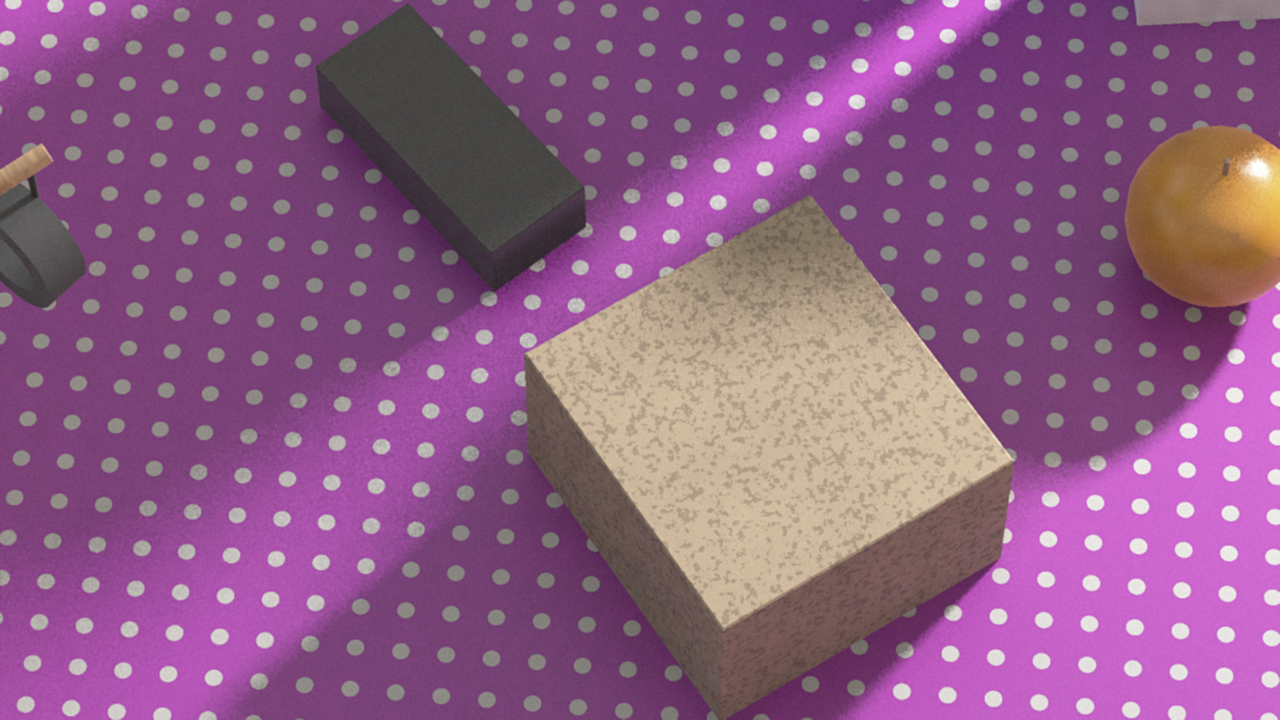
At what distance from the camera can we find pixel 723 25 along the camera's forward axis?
212.7 centimetres

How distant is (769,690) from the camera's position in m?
1.971

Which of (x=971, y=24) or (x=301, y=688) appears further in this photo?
(x=971, y=24)

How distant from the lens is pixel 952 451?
1.931m

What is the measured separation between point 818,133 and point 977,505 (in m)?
0.227

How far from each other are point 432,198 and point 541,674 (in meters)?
0.213

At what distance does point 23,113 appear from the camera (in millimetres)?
2106

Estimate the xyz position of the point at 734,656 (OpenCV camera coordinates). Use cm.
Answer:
(3.7, 11.5, 192.2)

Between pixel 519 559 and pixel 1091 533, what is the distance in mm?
233

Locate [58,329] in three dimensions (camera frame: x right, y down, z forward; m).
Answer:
(-0.242, -0.013, 2.055)

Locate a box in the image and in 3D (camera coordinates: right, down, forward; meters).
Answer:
(766,456), at (0.049, 0.038, 1.930)

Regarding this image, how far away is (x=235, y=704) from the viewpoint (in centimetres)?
197.3

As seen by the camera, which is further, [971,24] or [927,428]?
[971,24]

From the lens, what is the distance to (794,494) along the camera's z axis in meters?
1.922

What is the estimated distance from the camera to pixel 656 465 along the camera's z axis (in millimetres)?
1928

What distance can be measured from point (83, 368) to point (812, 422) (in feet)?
1.043

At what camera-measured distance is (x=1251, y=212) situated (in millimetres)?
2006
